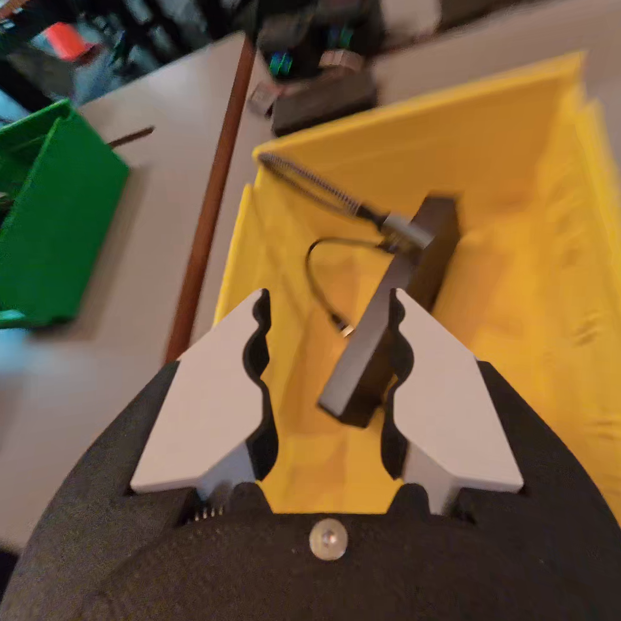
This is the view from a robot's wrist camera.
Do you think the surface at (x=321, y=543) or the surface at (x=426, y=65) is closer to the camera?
The nearer one is the surface at (x=321, y=543).

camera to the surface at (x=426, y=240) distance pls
Maybe 17.9 centimeters.

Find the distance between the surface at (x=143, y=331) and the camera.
Around 38.4 centimeters.

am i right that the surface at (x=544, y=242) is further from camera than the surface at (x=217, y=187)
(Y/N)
N

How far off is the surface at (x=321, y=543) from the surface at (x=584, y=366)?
My estimate is 17.4 centimeters.

